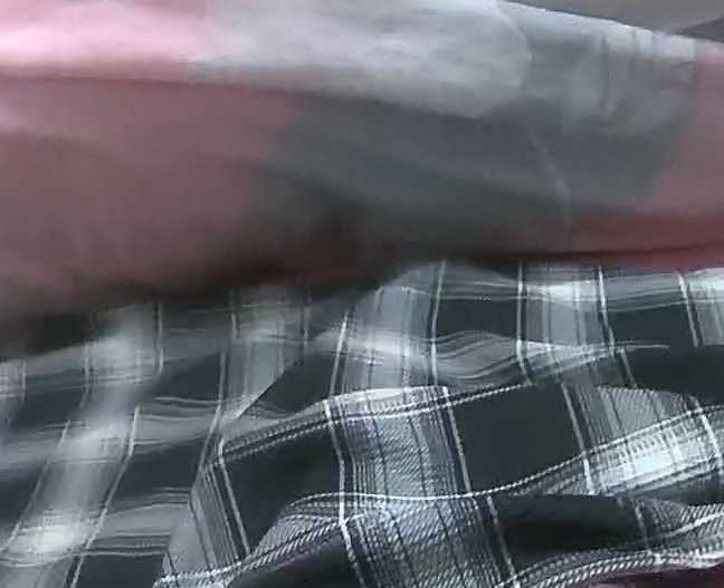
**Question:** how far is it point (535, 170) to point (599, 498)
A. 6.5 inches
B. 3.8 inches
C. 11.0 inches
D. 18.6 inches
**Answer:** A.

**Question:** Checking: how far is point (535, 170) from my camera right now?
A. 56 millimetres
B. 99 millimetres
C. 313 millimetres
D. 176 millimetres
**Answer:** C.

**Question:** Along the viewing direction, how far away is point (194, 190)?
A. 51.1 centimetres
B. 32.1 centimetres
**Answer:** B.

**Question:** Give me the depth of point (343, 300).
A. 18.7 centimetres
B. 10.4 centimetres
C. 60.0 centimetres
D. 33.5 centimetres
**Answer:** D.

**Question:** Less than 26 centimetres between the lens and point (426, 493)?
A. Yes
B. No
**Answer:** A.

